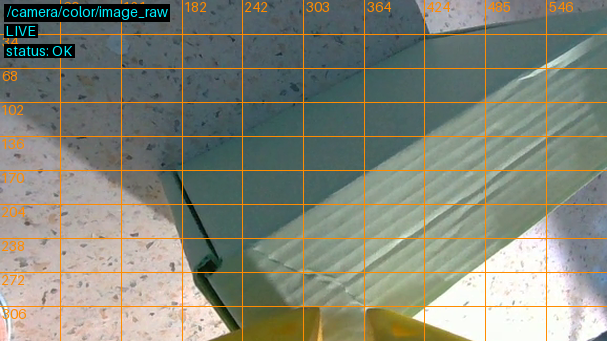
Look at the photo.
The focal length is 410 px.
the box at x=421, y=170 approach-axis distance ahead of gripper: 0.9 inches
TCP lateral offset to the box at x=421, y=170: 0.8 inches to the right
